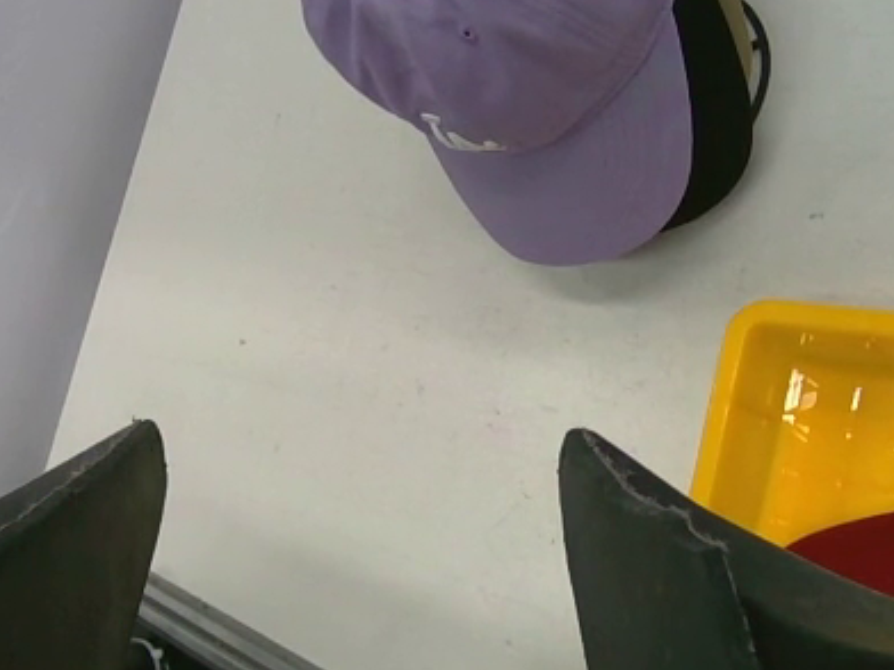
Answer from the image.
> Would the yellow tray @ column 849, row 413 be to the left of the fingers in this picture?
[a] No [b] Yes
a
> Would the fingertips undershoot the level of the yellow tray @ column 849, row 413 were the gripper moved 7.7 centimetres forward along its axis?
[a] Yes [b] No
a
